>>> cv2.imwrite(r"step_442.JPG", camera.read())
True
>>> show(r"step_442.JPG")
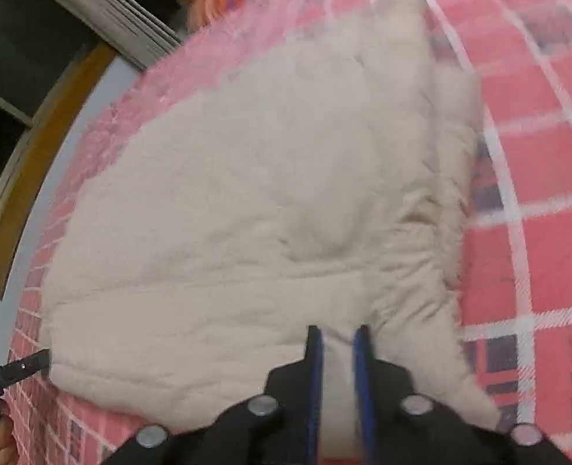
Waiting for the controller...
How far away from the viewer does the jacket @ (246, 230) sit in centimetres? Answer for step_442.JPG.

It's about 17.1 cm away.

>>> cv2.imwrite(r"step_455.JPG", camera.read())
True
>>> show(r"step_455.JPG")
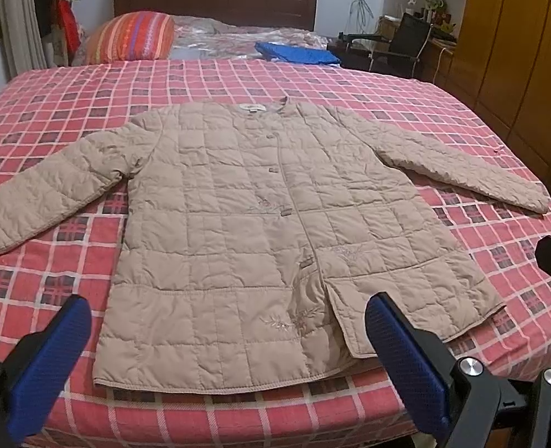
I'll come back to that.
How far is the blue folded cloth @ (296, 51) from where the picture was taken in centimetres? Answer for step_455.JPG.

The camera is 192.9 cm from the blue folded cloth @ (296, 51).

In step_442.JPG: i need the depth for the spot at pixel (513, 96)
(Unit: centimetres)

13.5 cm or so.

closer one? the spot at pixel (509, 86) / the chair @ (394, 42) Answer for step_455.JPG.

The spot at pixel (509, 86) is closer.

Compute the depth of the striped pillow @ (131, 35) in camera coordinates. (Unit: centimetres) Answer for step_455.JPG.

Its depth is about 141.0 cm.

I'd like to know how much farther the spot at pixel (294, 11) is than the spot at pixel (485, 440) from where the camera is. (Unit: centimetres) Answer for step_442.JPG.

29.5 cm more distance.

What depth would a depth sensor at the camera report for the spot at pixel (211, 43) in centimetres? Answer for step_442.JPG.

Roughly 48.5 cm.

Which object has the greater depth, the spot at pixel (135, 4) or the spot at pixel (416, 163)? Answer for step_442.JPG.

Farther: the spot at pixel (135, 4)

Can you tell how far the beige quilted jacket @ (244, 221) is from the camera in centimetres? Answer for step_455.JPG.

Depth: 44.4 cm.

